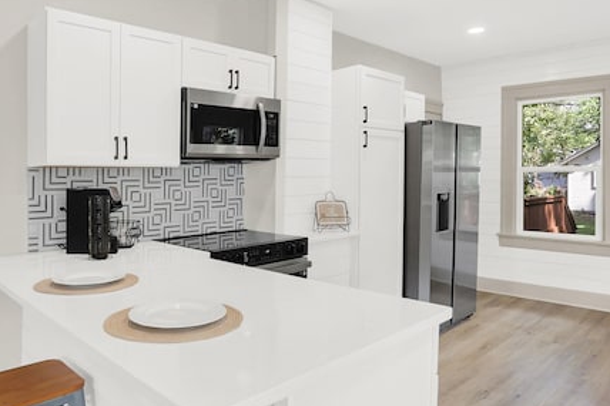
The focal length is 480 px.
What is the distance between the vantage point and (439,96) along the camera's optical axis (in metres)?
5.96

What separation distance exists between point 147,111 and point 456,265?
3109mm

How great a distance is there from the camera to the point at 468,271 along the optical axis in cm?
462

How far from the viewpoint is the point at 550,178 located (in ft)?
17.8

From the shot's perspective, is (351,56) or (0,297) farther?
(351,56)

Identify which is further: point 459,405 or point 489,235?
point 489,235

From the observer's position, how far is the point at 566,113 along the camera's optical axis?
208 inches

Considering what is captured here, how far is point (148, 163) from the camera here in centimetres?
261

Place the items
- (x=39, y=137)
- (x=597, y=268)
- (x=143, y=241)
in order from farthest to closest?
(x=597, y=268) > (x=143, y=241) > (x=39, y=137)

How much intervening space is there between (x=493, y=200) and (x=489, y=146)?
62cm

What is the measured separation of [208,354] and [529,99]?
5275 millimetres

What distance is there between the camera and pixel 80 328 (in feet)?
4.01

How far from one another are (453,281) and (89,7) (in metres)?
3.63

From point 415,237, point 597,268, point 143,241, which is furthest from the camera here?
point 597,268

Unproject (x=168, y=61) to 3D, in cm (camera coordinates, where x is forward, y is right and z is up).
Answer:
(266, -78, 81)

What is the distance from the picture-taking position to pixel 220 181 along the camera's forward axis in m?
3.35

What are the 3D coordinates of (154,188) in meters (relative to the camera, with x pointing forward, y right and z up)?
(2.95, -0.95, 0.09)

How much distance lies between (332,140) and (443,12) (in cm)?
139

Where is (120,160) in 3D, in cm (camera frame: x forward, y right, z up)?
(249, -99, 23)

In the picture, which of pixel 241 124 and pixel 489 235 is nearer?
pixel 241 124

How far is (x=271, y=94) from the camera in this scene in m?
3.29

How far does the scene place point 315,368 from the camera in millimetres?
1008

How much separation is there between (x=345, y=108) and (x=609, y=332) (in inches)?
117
